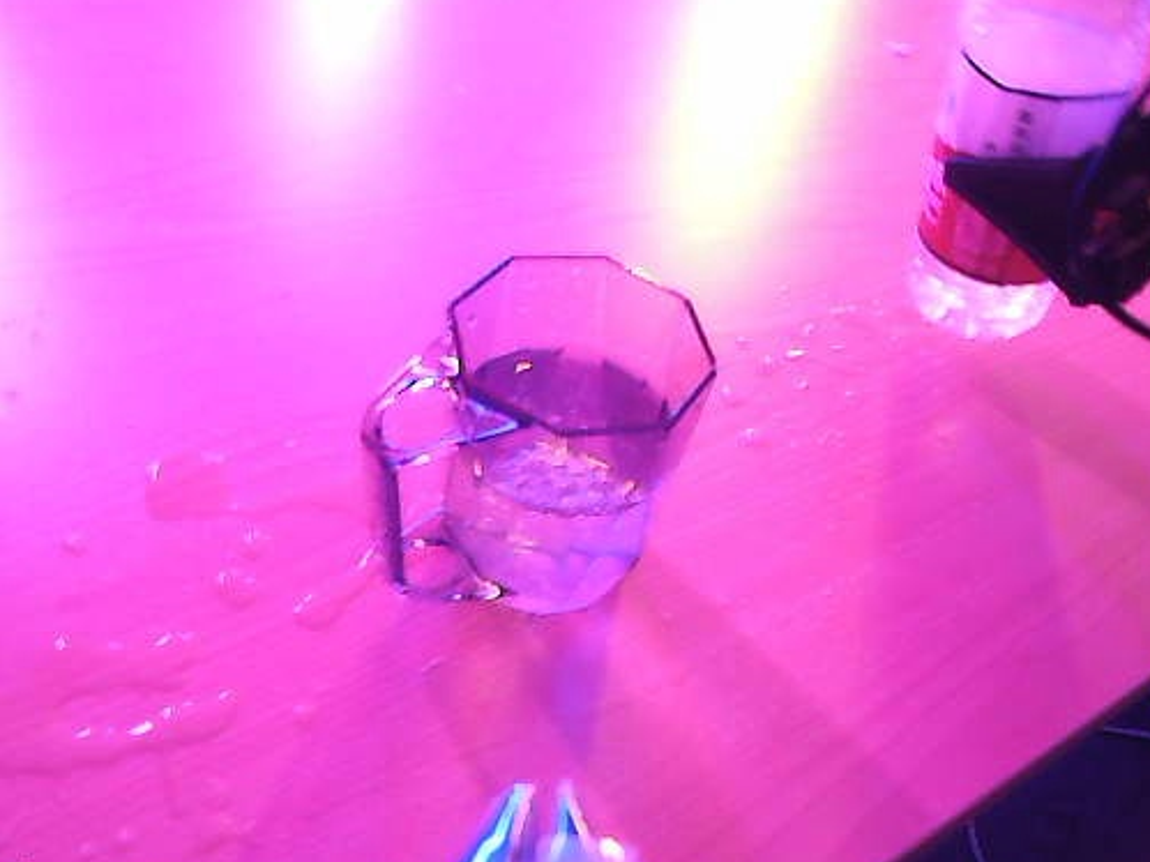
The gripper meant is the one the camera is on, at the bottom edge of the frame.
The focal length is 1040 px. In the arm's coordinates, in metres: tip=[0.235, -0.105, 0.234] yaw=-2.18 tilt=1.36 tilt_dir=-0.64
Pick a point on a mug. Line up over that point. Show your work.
Mug: at (524, 443)
Spot straight below the gripper: below the picture
Gap right in the picture ≈ -0.011 m
Gap up in the picture ≈ 0.169 m
Picture right, in the arm's axes = (cos(yaw), sin(yaw)) = (cos(-2.18), sin(-2.18)) = (-0.572, -0.820)
Picture up, in the arm's axes = (-sin(yaw), cos(yaw)) = (0.820, -0.572)
Move = gap right · picture right + gap up · picture up = -0.011 · (-0.572, -0.820) + 0.169 · (0.820, -0.572) = (0.145, -0.088) m
New position = tip + move = (0.235, -0.105) + (0.145, -0.088) = (0.380, -0.193) m
Distance to move = √(0.145² + (-0.088)²) = 0.170 m
Lined up before moving (within 0.02 m)? 0.170 ≥ 0.02, so no
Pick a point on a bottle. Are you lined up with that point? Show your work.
Bottle: at (1056, 24)
Spot straight below the gripper: below the picture
Gap right in the picture ≈ 0.165 m
Gap up in the picture ≈ 0.342 m
Picture right, in the arm's axes = (cos(yaw), sin(yaw)) = (cos(-2.18), sin(-2.18)) = (-0.572, -0.820)
Picture up, in the arm's axes = (-sin(yaw), cos(yaw)) = (0.820, -0.572)
Move = gap right · picture right + gap up · picture up = 0.165 · (-0.572, -0.820) + 0.342 · (0.820, -0.572) = (0.186, -0.331) m
New position = tip + move = (0.235, -0.105) + (0.186, -0.331) = (0.421, -0.436) m
Distance to move = √(0.186² + (-0.331)²) = 0.380 m
Lined up (within 0.02 m)? 0.380 ≥ 0.02, so no
